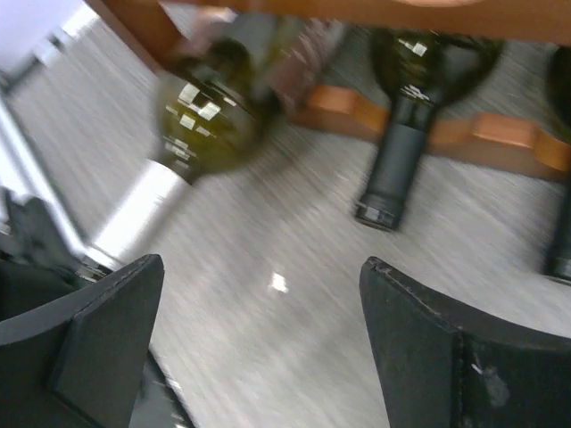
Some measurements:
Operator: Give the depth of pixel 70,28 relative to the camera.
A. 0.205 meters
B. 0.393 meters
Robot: B
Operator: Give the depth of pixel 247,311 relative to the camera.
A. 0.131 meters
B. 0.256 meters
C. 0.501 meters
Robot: B
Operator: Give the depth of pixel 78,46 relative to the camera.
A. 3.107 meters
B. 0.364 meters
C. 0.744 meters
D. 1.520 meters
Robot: B
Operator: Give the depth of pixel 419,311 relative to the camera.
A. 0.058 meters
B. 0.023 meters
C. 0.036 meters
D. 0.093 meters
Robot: D
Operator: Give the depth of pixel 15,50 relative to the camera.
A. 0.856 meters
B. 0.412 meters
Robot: B
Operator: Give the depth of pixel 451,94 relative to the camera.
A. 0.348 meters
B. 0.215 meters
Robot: B
